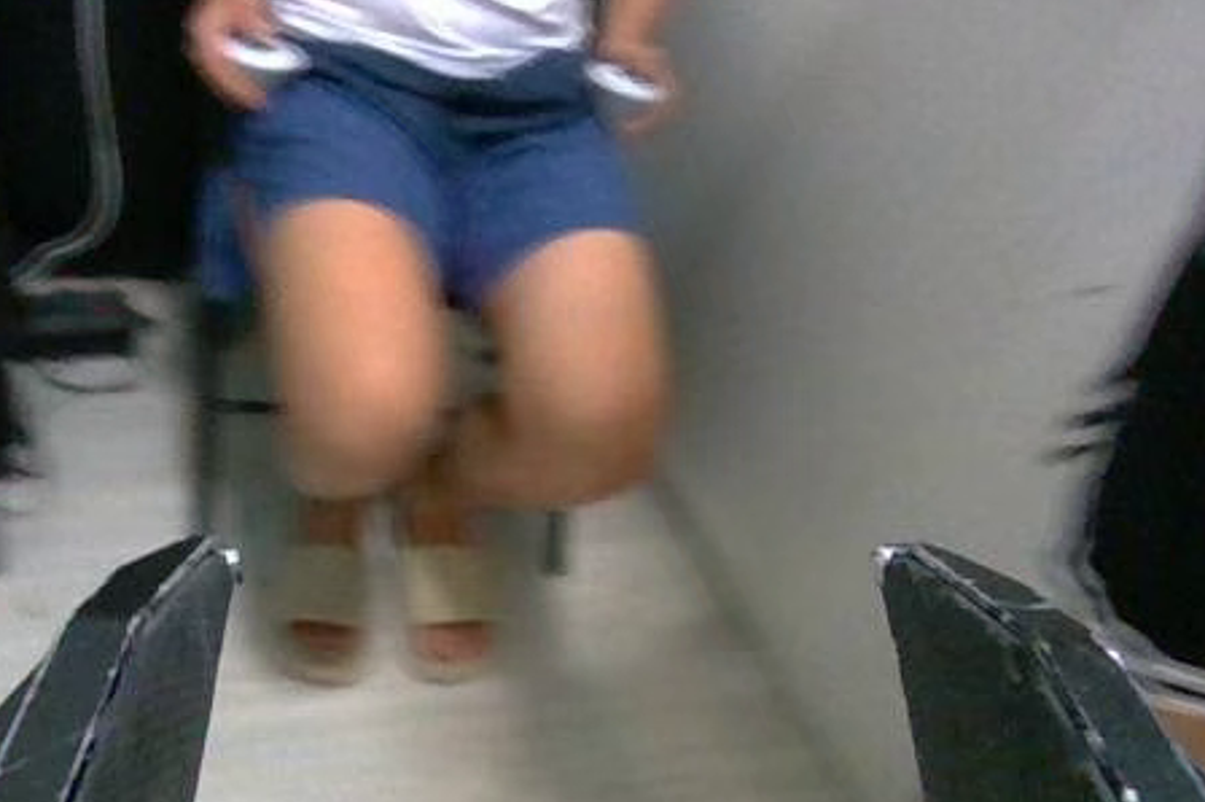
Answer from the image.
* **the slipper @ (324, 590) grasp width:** 8.5 centimetres
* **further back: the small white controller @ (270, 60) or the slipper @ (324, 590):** The slipper
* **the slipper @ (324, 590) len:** 13.9 centimetres
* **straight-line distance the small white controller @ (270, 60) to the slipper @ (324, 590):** 50.2 centimetres
